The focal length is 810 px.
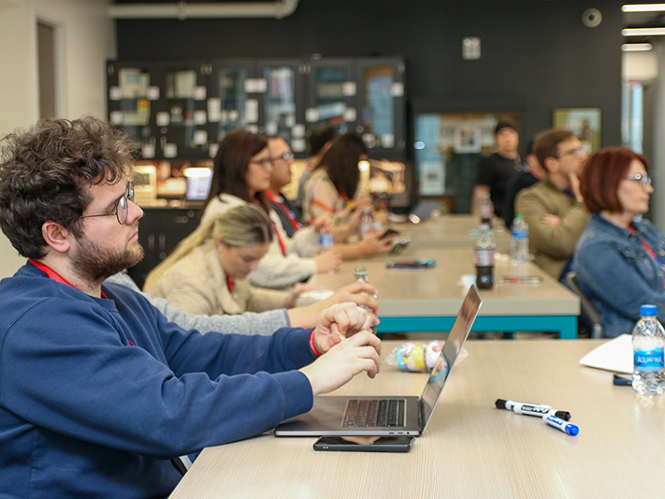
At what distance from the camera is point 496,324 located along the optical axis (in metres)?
3.06

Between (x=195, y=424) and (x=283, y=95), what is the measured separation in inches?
322

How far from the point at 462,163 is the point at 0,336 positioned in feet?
27.1

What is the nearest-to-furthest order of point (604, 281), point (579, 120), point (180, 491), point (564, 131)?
1. point (180, 491)
2. point (604, 281)
3. point (564, 131)
4. point (579, 120)

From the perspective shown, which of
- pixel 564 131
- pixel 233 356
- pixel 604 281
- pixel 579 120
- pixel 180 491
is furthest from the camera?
pixel 579 120

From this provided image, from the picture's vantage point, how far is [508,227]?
6050 mm

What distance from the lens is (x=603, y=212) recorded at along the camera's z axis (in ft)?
11.4

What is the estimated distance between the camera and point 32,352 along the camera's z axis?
1368 millimetres

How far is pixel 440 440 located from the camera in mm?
1561

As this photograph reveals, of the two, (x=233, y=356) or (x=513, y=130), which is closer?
(x=233, y=356)

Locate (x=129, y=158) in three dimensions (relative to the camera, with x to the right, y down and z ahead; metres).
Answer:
(-0.41, -0.19, 1.66)

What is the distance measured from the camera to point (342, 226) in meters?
5.35

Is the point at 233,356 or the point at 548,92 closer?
the point at 233,356

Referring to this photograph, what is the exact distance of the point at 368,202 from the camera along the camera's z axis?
245 inches

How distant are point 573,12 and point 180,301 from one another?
7992 millimetres

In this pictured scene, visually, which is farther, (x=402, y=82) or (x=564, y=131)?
(x=402, y=82)

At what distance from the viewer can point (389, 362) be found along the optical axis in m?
2.22

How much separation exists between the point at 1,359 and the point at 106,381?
0.59 feet

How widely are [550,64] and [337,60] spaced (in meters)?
2.55

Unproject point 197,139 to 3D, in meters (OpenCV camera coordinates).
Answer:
(-1.55, -1.27, 9.34)

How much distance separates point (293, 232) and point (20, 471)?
3577mm

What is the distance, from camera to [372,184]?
30.8 feet

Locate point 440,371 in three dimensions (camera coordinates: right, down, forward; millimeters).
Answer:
(234, 264, 1773)
